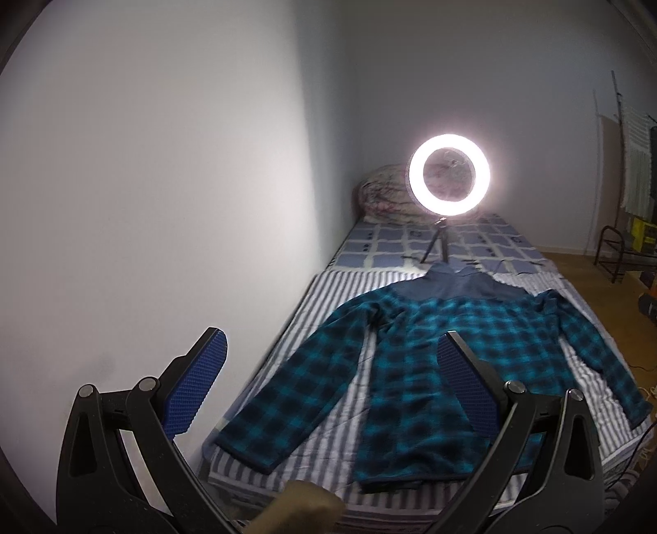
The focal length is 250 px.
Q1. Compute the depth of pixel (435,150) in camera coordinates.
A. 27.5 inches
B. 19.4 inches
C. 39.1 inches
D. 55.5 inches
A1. A.

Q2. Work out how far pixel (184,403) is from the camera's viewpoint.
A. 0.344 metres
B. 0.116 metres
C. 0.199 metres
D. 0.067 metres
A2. D.

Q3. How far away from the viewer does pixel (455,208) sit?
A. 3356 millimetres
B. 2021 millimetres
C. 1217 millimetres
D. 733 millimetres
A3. D.

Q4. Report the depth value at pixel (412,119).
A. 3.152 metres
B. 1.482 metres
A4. B.

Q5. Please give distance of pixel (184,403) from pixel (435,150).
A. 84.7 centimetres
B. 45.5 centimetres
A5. A.

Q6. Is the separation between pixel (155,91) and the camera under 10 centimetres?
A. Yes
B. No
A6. B.

